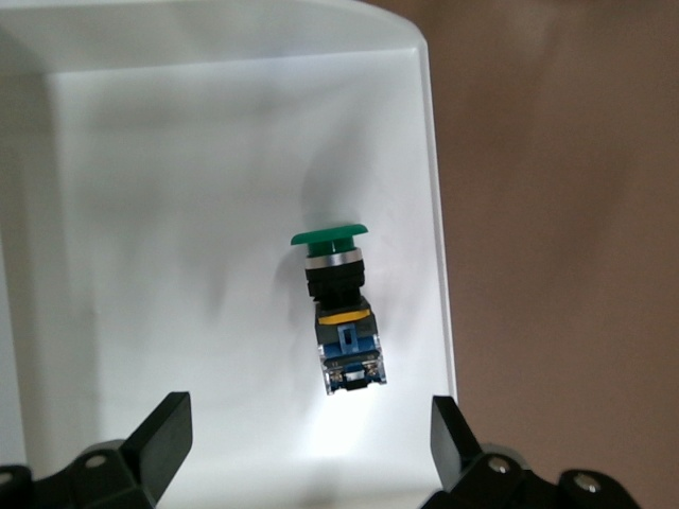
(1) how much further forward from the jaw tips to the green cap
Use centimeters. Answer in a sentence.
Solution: Along the gripper's pointing direction, the green cap lies ahead of the fingertips by 5.1 cm.
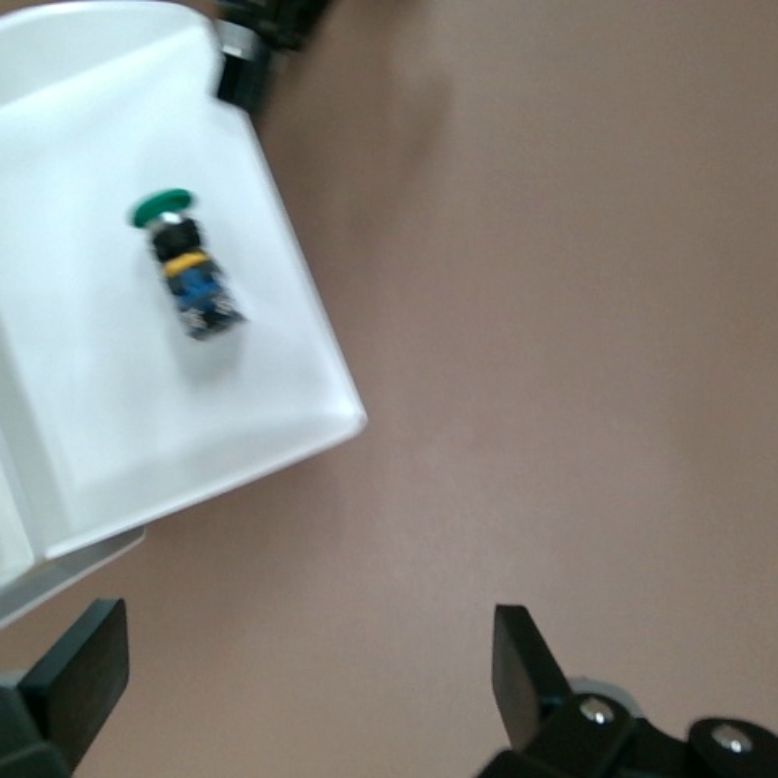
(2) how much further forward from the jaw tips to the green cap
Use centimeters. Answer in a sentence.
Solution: Along the gripper's pointing direction, the green cap lies ahead of the fingertips by 19.2 cm.
